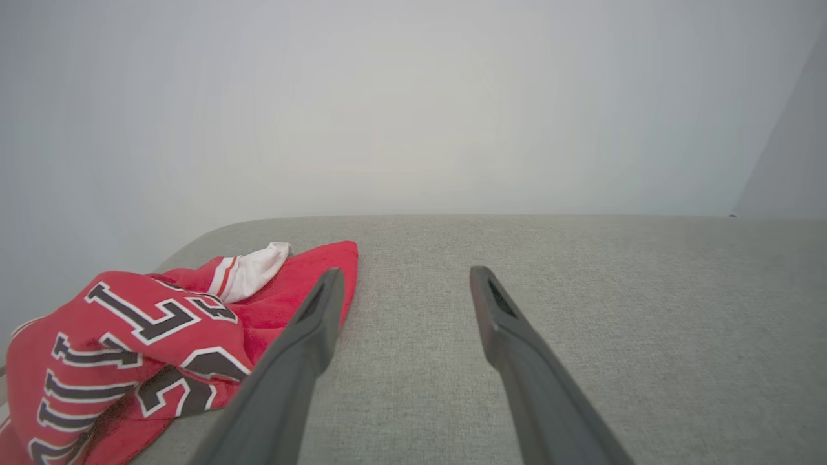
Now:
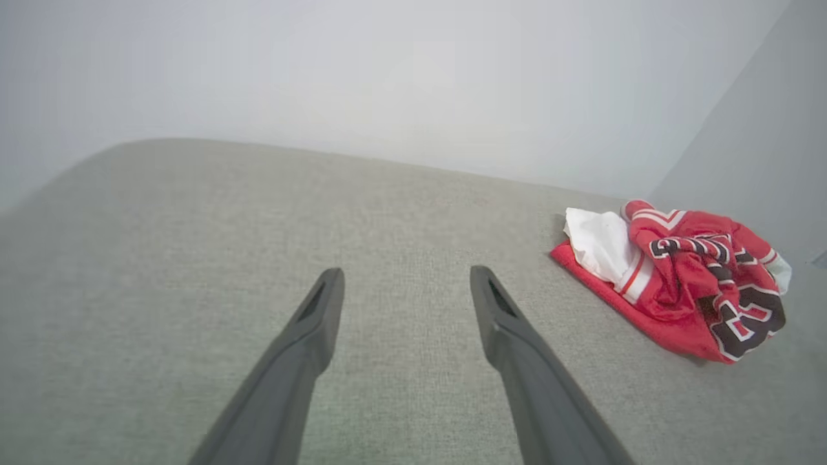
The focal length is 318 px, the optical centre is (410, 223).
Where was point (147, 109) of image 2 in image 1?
[229, 198]
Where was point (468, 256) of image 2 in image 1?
hidden
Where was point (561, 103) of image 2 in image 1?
[601, 129]
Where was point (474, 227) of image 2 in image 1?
[510, 270]
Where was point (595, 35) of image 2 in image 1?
[621, 58]
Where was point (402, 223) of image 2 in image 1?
[437, 273]
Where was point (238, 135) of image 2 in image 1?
[301, 209]
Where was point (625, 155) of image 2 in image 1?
[690, 169]
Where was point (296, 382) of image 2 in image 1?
on the gripper
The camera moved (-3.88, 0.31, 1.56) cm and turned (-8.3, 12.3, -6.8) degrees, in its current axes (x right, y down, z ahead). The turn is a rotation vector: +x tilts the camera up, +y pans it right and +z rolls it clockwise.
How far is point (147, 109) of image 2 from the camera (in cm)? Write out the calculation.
Same point in image 1: (229, 198)
Lens distortion: too large to triangulate
Depth by eye ≈ 50.3 cm
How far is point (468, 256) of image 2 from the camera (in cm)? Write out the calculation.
Same point in image 1: hidden, so can't triangulate
Depth by eye ≈ 28.4 cm
